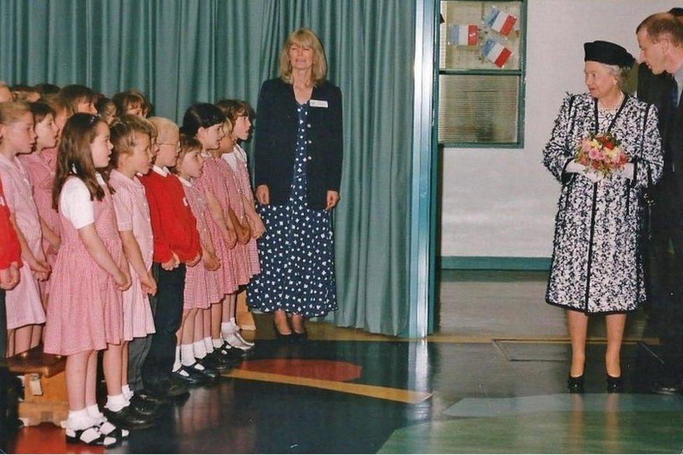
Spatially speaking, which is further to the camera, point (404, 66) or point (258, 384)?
point (404, 66)

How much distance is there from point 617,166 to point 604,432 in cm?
122

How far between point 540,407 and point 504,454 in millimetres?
749

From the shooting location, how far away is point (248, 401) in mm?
4547

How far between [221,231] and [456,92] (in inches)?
165

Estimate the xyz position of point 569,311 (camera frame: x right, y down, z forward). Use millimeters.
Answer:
(1067, 395, 5016)

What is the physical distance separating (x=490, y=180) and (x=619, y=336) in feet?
13.4

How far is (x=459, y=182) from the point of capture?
8969mm

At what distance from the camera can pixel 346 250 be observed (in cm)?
634

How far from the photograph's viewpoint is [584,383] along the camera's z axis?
5035 mm

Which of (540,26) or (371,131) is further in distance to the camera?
(540,26)

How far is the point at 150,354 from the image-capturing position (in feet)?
15.2

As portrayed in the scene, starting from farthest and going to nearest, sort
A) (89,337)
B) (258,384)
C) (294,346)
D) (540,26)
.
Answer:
(540,26) → (294,346) → (258,384) → (89,337)

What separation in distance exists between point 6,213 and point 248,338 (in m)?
2.38

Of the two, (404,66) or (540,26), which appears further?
(540,26)

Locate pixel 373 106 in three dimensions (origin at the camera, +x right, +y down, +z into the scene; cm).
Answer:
(18, -70, 618)

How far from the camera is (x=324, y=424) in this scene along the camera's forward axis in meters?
4.20

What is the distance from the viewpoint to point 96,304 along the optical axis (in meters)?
3.92

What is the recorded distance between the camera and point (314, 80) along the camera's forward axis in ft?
19.4

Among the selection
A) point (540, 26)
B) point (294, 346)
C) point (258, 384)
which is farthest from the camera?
point (540, 26)

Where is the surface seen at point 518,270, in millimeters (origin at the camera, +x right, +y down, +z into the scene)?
(1494, 362, 9016)

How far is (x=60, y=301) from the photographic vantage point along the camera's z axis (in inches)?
154

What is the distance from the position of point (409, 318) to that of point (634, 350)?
1.24 metres
